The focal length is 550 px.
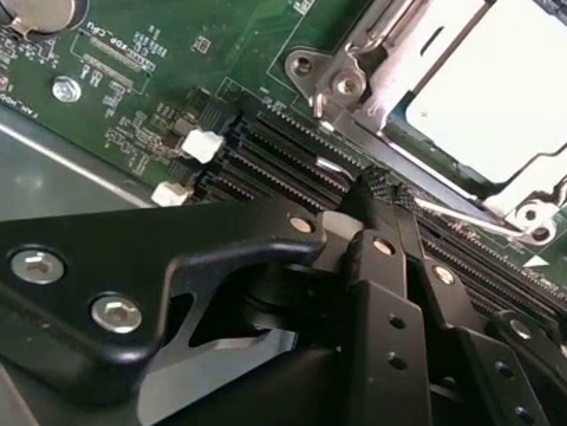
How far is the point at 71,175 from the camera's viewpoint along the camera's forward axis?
17.3 cm

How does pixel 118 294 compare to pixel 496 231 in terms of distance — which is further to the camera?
pixel 496 231

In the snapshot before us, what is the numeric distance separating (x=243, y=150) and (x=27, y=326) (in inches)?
3.96

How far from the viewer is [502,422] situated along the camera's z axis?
0.08 metres

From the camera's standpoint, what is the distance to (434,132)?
15.1 centimetres

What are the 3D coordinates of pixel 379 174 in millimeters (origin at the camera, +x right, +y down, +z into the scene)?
(28, -11, 160)

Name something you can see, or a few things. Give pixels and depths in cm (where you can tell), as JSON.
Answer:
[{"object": "cpu cover", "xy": [384, 40], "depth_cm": 14.1}, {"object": "thin wire lever", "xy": [467, 218]}, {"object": "green motherboard", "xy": [178, 21], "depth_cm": 15.2}]

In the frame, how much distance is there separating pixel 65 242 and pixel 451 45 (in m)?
0.10

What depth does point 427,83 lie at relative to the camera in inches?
5.66

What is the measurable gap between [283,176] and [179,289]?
0.09m

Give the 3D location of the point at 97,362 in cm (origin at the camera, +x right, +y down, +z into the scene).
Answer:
(-2.2, 1.8, 6.8)

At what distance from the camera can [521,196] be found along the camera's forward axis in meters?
0.16

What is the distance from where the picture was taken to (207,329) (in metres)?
0.11

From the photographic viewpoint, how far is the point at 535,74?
0.14 meters

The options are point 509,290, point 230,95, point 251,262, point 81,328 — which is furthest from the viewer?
point 509,290

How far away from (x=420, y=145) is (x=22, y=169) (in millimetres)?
116

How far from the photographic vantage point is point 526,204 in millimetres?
161

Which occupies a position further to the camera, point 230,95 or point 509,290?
point 509,290
